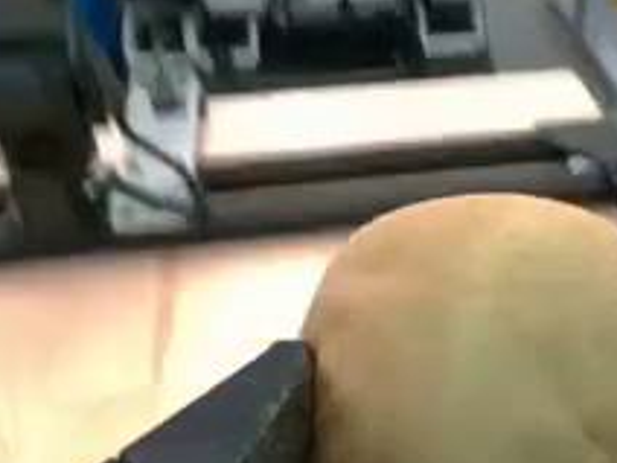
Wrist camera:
From this vantage point, how far off is the spot at (x=528, y=330)?
A. 9.1 centimeters
B. 14.8 centimeters
A
Distance between the spot at (x=301, y=16) and the spot at (x=330, y=196) please
A. 167.6 centimeters
B. 110.2 centimeters
A
The spot at (x=21, y=193) and the spot at (x=452, y=10): which of them is farther from the lens?
A. the spot at (x=452, y=10)
B. the spot at (x=21, y=193)
A
The spot at (x=330, y=196) and the spot at (x=301, y=16): how much farther off is the second one?
A. 160.5 centimeters
B. 52.0 centimeters
C. 29.6 centimeters
D. 91.4 centimeters
A
I want to know how far the spot at (x=53, y=120) is from the camera.
A. 28.8 centimeters
B. 55.3 centimeters
C. 14.9 centimeters
B
What depth does the camera see the spot at (x=339, y=353) at?
A. 9.9 centimeters
B. 25.2 centimeters
C. 40.2 centimeters
D. 15.8 centimeters
A
Find the distance between the spot at (x=452, y=10) and the spot at (x=528, y=330).
A. 654.1 centimeters
B. 381.6 centimeters
C. 222.6 centimeters
C
